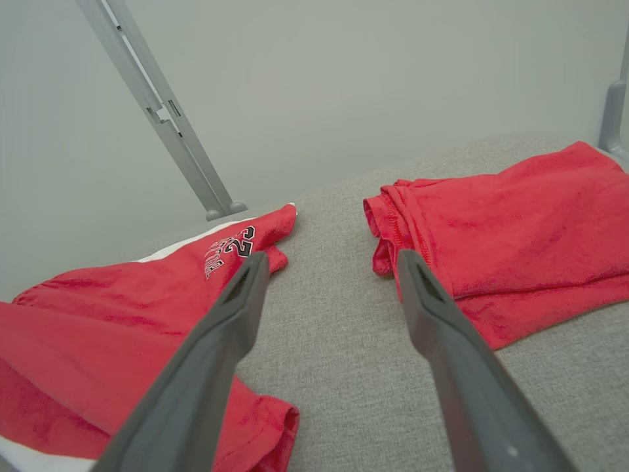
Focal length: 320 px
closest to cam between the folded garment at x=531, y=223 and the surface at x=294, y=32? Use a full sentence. The folded garment at x=531, y=223 and the surface at x=294, y=32 differ in depth, and the closer of them is the folded garment at x=531, y=223.
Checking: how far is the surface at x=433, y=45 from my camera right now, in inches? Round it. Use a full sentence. From the lens, the surface at x=433, y=45 is about 25 in away.
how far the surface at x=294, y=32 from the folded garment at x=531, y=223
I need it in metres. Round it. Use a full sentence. Taking depth into account, the surface at x=294, y=32 and the folded garment at x=531, y=223 are 0.58 m apart.
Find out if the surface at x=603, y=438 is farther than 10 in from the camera No.
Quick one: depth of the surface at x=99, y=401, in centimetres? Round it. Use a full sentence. The camera sees the surface at x=99, y=401 at a depth of 19 cm.
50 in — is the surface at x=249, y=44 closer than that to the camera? Yes.
